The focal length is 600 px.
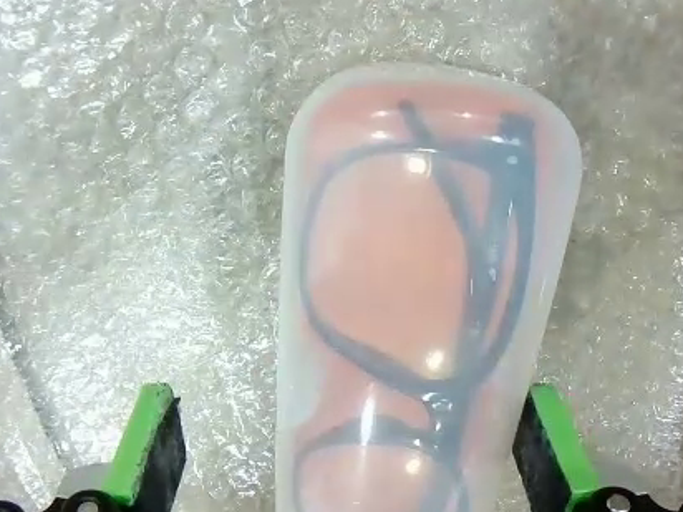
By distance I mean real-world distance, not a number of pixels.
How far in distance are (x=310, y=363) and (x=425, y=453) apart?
33 mm

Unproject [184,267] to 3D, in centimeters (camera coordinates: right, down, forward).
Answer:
(-4.1, 0.3, 15.3)

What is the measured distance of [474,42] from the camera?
128mm

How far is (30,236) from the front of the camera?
0.152 m

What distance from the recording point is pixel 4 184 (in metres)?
0.146

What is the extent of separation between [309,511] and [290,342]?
0.046 meters

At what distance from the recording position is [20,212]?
15.0 cm

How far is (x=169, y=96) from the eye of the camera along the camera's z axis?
136 mm

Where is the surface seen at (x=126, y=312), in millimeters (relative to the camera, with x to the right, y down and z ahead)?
(-60, 16, 160)

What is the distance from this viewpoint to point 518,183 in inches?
4.57

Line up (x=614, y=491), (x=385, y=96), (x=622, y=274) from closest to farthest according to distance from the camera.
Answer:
(x=614, y=491) → (x=385, y=96) → (x=622, y=274)

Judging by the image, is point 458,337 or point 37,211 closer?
point 458,337

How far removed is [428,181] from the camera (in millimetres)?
118

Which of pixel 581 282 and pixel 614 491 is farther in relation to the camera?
pixel 581 282

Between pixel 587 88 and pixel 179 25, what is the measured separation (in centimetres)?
9.8

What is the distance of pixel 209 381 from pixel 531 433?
0.298ft

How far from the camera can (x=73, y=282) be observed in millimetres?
157
